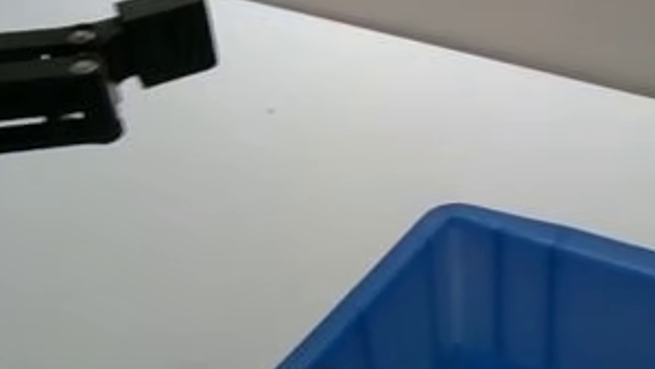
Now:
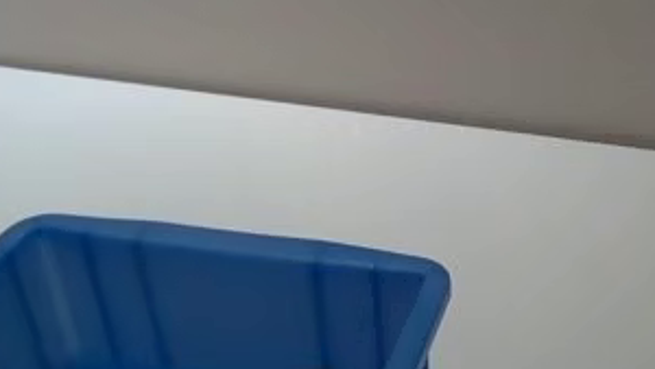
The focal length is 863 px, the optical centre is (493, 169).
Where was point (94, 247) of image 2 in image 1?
[505, 245]
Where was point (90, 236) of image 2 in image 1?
[504, 234]
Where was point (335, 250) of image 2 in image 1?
out of view
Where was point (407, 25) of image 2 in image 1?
out of view
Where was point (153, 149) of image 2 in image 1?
[509, 129]
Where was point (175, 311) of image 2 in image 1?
[576, 321]
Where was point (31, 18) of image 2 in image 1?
out of view
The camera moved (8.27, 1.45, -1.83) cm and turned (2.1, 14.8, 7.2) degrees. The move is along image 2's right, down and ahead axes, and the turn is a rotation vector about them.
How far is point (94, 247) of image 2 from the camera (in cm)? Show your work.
In image 1: (505, 245)
Lens distortion: small
Without the rotation = (505, 245) rotated by (-2.1, -14.8, -7.2) degrees = (290, 292)
Disparity in x = 290 − 94 = 196 px
Pixels from centre = 290 − 493 = -203 px
Depth = (focal length × move right − pixels from centre × move ahead) / disparity = (863 × 8.27 − (-203) × (-1.83)) / 196 = (7137.01 − 371.49) / 196 = 6765.52 / 196 = 34.5 cm
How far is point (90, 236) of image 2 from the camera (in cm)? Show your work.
In image 1: (504, 234)
Lens distortion: small
Without the rotation = (504, 234) rotated by (-2.1, -14.8, -7.2) degrees = (287, 281)
Disparity in x = 287 − 90 = 197 px
Pixels from centre = 287 − 493 = -206 px
Depth = (focal length × move right − pixels from centre × move ahead) / disparity = (863 × 8.27 − (-206) × (-1.83)) / 197 = (7137.01 − 376.98) / 197 = 6760.03 / 197 = 34.3 cm
